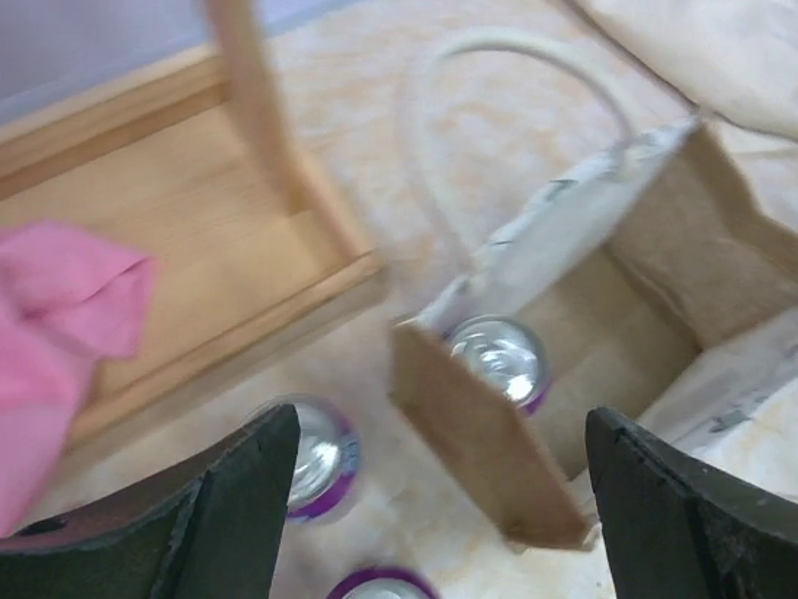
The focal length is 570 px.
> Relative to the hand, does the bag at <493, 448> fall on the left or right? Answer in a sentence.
That's right.
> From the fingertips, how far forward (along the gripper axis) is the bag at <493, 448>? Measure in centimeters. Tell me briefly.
Still 7.0 centimetres.
